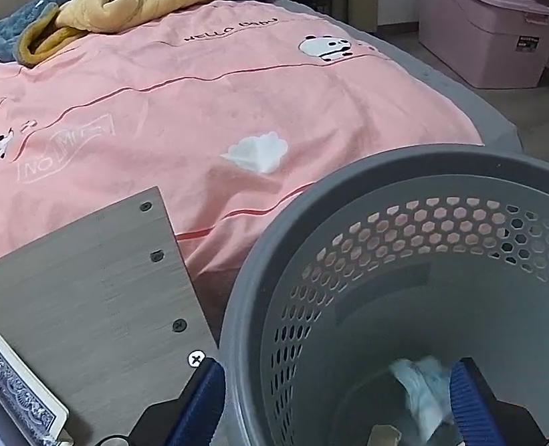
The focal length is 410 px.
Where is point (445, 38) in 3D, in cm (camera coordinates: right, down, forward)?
(75.9, -89.5, 168.8)

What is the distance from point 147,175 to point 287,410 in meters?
0.280

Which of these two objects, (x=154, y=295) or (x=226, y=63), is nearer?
(x=154, y=295)

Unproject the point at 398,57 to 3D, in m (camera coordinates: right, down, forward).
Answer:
(0.225, -0.321, 0.719)

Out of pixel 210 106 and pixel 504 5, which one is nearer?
pixel 210 106

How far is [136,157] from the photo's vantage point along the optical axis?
16.28 inches

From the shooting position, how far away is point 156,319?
20.7cm

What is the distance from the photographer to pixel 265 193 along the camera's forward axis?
41.0cm

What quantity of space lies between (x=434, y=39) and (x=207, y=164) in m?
1.812

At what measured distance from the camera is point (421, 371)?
36.4 cm

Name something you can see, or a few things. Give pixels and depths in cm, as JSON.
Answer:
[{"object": "table", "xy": [81, 284], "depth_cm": 22.7}]

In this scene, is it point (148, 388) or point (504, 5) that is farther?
point (504, 5)

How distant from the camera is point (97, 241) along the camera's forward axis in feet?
0.820

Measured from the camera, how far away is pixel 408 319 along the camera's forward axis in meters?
0.339

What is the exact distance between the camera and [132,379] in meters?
0.184

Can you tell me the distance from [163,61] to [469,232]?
495mm

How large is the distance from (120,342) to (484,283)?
267 mm

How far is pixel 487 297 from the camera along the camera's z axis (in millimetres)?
301
